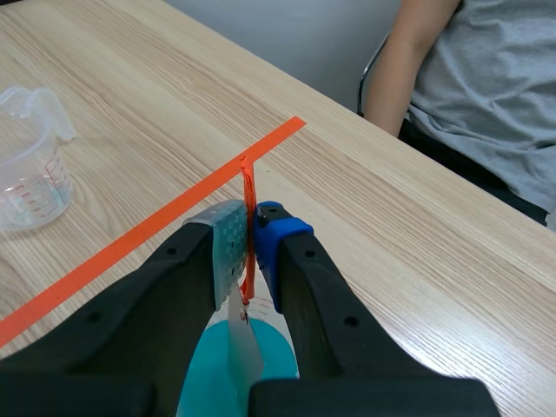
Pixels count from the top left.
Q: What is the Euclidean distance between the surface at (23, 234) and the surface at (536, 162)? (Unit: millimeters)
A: approx. 750 millimeters
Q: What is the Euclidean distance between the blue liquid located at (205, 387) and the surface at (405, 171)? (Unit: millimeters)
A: approx. 313 millimeters
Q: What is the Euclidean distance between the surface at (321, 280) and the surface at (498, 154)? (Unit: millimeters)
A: approx. 634 millimeters
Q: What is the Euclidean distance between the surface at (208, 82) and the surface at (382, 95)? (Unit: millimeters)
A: approx. 328 millimeters
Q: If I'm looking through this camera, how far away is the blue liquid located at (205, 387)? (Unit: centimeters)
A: approx. 22.1 centimeters
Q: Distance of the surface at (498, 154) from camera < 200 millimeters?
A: no
